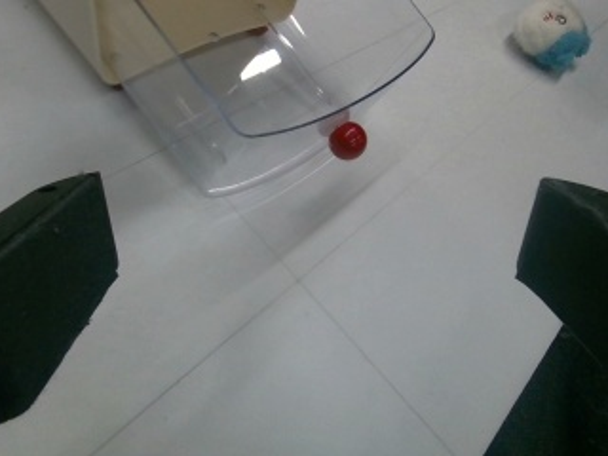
Q1. Ignore everything else; how wide is the red knob at pixel (348, 137) in centimeters?
A1. 1.6 centimetres

Q2. I'd like to know the distance between the blue-and-white plush at pixel (550, 33) and the red knob at pixel (348, 137). Use centimeters.
A2. 23.2 centimetres

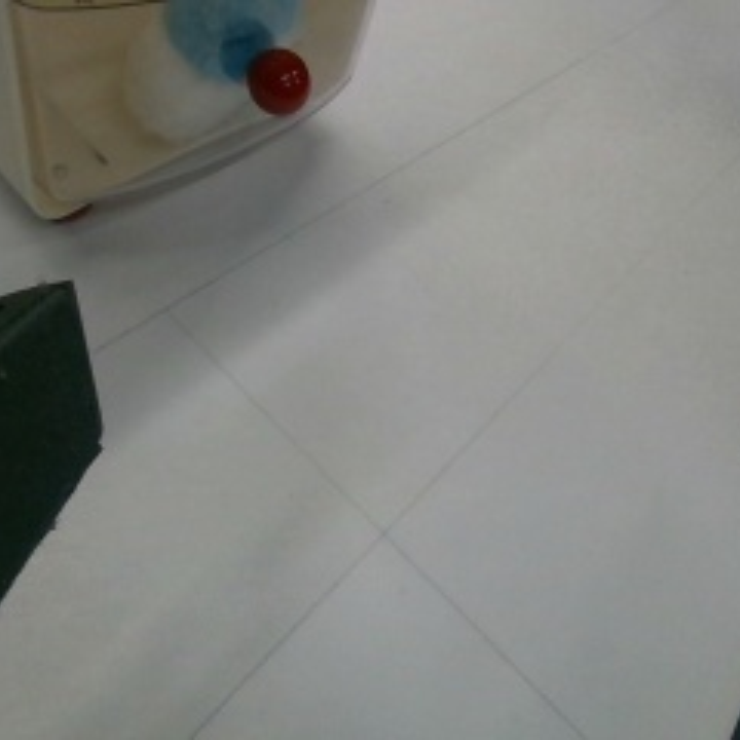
Q3. I'd like to know the distance between the red knob at pixel (275, 69) and the toy at pixel (109, 94). Use centimeters.
A3. 4.3 centimetres

